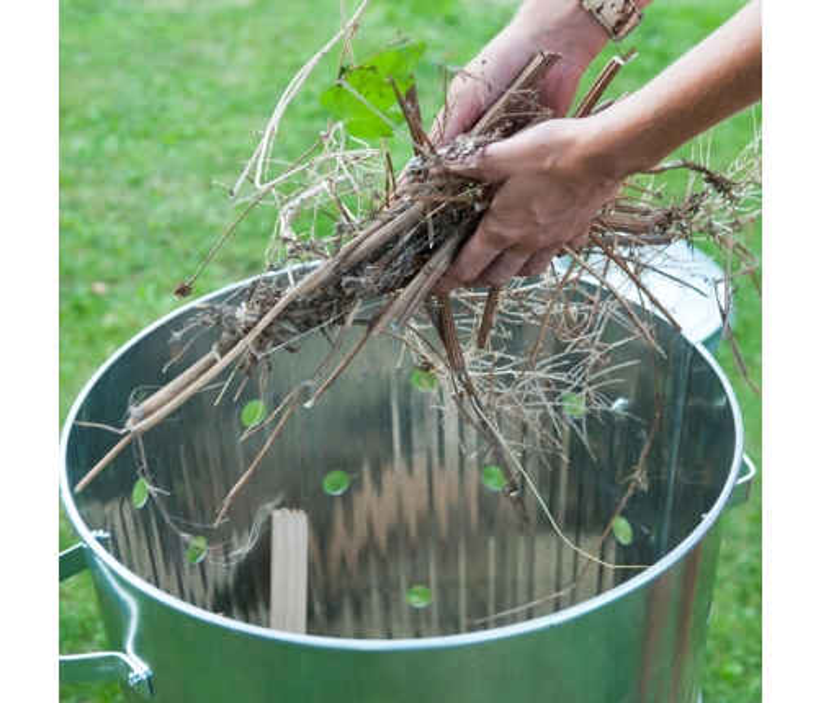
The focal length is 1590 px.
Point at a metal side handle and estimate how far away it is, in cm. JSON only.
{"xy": [98, 659], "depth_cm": 104.7}
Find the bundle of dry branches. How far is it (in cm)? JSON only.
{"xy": [419, 250], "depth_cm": 110.9}
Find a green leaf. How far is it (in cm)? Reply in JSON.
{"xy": [373, 90], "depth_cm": 105.5}
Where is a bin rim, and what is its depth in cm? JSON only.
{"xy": [403, 641], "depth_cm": 94.4}
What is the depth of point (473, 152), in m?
1.083
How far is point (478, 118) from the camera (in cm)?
118.2
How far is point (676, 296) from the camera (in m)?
1.474
